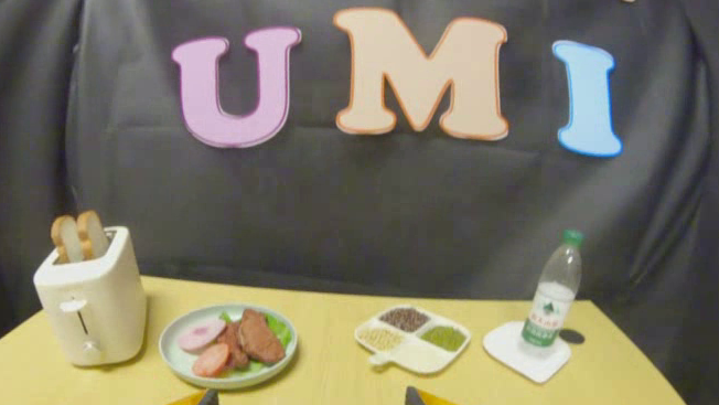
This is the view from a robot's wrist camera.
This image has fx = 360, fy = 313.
[request] Is the camera more than 200 mm away from the divided dish at pixel <412, 340>? Answer yes or no.
[reply] Yes
[request] Is the camera more than 580 mm away from the toaster at pixel <92, 302>? Answer yes or no.
[reply] No
[request] Is the camera more than 440 mm away from the point at <234, 269>? Answer yes or no.
[reply] Yes
[request] Is the camera more than 1700 mm away from the point at <424, 109>? Answer yes or no.
[reply] No
[request] Is the camera more than 200 mm away from the point at <513, 380>? Answer yes or no.
[reply] Yes
